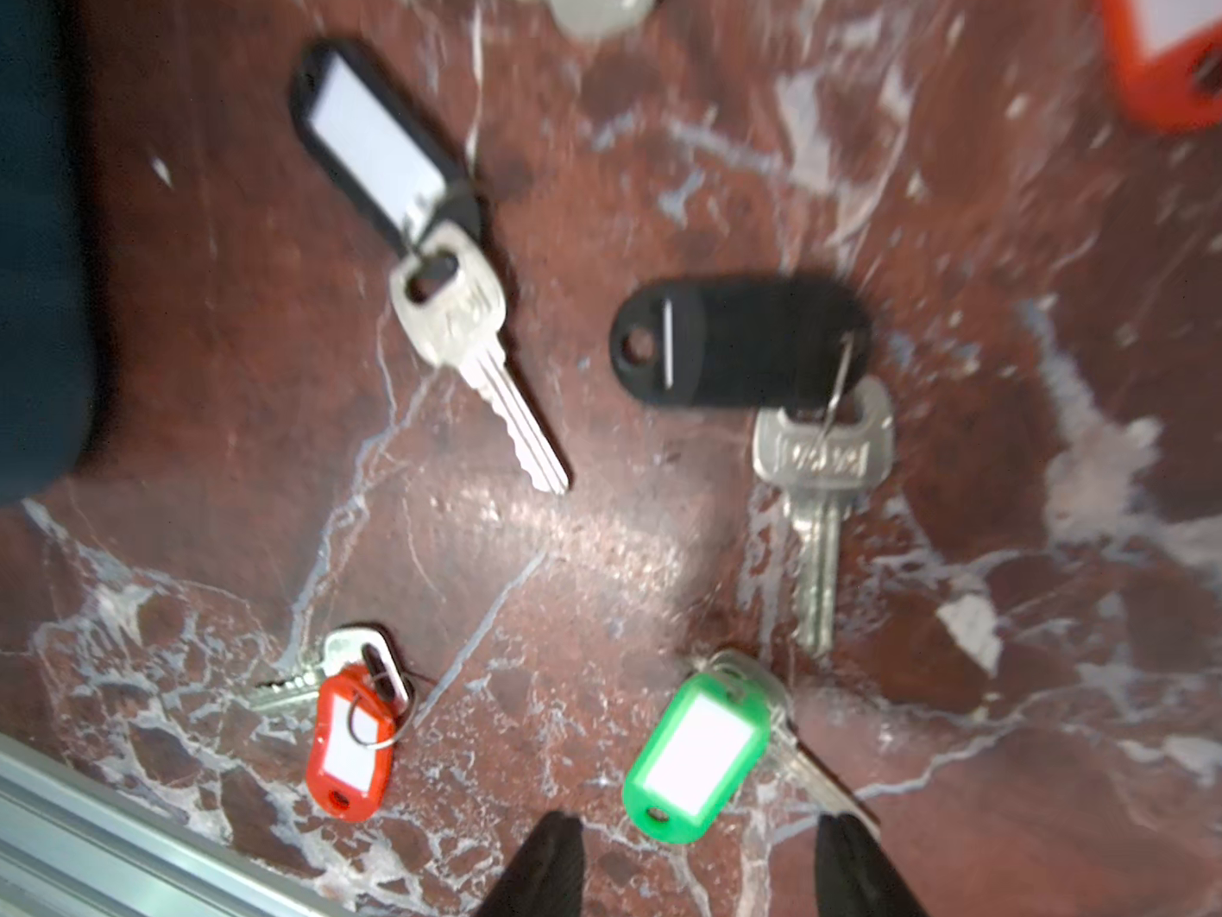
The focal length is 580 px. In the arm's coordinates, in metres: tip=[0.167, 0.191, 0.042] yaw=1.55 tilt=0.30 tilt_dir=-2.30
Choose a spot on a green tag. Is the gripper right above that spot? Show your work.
Green tag: at (707, 746)
Where the gripper would land: (726, 743)
Offset right in the picture: about -0.004 m
Offset up in the picture: about -0.002 m
Picture right, in the arm's axes = (cos(yaw), sin(yaw)) = (cos(1.55), sin(1.55)) = (0.021, 1.000)
Picture up, in the arm's axes = (-sin(yaw), cos(yaw)) = (-1.000, 0.021)
Move = offset right * picture right + offset up * picture up = -0.004 * (0.021, 1.000) + (-0.002) * (-1.000, 0.021) = (0.002, -0.004) m
Target = tip + move = (0.167, 0.191) + (0.002, -0.004) = (0.169, 0.187) m
Length of the move = sqrt(0.002^2 + (-0.004)^2) = 0.004 m
Lined up (within 0.02 m)? 0.004 < 0.02, so yes
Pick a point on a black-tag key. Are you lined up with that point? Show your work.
Black-tag key: at (746, 339)
Where the gripper would land: (726, 743)
Offset right in the picture: about 0.001 m
Offset up in the picture: about 0.072 m
Picture right, in the arm's axes = (cos(yaw), sin(yaw)) = (cos(1.55), sin(1.55)) = (0.021, 1.000)
Picture up, in the arm's axes = (-sin(yaw), cos(yaw)) = (-1.000, 0.021)
Move = offset right * picture right + offset up * picture up = 0.001 * (0.021, 1.000) + 0.072 * (-1.000, 0.021) = (-0.072, 0.003) m
Target = tip + move = (0.167, 0.191) + (-0.072, 0.003) = (0.095, 0.194) m
Length of the move = sqrt((-0.072)^2 + 0.003^2) = 0.072 m
Lined up (within 0.02 m)? 0.072 >= 0.02, so no
